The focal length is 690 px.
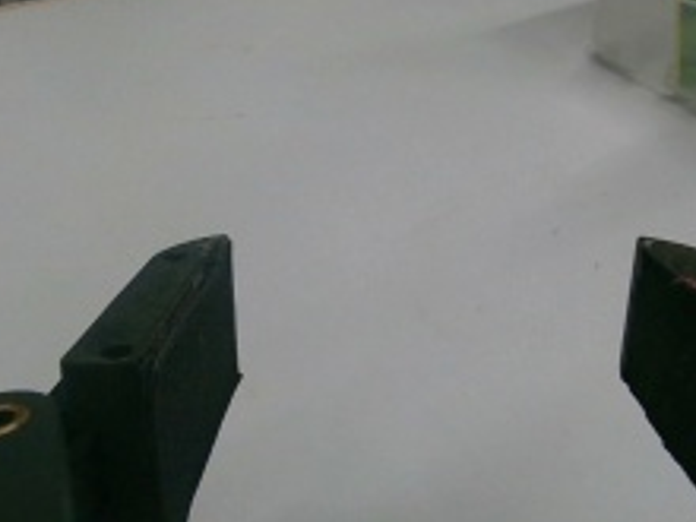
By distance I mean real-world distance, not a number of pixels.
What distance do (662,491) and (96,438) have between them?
16.5cm

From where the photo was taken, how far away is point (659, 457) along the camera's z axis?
192 mm

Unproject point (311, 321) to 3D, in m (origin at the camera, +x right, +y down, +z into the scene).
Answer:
(-0.012, 0.020, 0.230)

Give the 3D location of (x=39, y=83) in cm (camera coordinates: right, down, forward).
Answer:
(-15.4, -8.9, 34.6)

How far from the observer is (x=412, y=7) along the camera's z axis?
1.370 ft

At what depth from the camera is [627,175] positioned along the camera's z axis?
291mm

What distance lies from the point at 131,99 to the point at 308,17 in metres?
0.127

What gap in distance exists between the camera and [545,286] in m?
0.242

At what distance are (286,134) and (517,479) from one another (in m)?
0.186

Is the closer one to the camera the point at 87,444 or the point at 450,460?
the point at 87,444

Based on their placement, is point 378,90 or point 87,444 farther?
point 378,90

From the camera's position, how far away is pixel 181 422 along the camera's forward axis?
0.079 meters

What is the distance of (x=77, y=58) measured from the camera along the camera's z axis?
0.365 meters

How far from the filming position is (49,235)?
0.855ft

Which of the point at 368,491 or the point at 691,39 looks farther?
the point at 691,39

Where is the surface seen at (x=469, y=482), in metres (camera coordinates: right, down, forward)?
(0.033, 0.060, 0.187)

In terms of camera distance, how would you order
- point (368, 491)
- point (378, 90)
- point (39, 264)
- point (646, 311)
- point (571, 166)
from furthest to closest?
1. point (378, 90)
2. point (571, 166)
3. point (39, 264)
4. point (368, 491)
5. point (646, 311)

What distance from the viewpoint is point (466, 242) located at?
260 mm

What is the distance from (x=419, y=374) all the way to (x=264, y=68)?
21.0 centimetres

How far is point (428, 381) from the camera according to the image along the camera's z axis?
8.34 inches

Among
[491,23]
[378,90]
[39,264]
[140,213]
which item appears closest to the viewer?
[39,264]

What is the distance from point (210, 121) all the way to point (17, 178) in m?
0.086

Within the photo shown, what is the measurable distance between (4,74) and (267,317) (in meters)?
0.224
